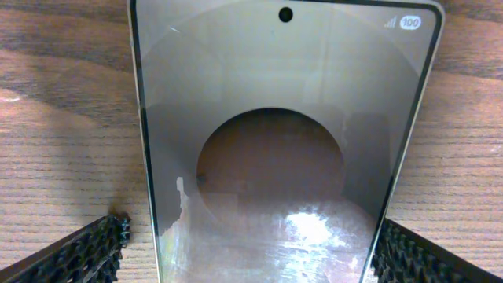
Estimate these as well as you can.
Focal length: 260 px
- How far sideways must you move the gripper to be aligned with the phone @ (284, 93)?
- Best guess: 0.4 inches to the right.
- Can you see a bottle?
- no
